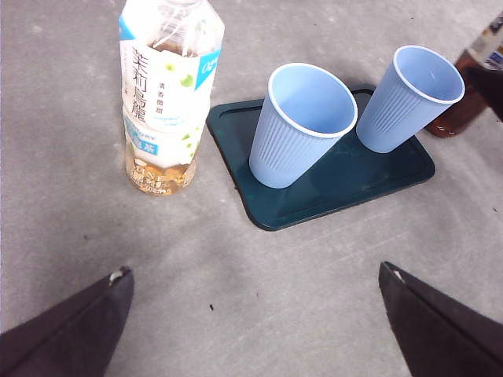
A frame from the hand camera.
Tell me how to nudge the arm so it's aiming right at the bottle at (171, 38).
Left by 2.0 inches, up by 3.1 inches
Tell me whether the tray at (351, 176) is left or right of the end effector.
Right
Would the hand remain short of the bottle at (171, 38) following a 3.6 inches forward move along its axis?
Yes
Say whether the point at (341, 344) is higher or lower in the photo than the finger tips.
Lower
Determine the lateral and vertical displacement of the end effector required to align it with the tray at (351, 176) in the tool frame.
Right by 4.3 inches, down by 2.5 inches
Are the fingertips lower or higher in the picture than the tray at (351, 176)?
Lower
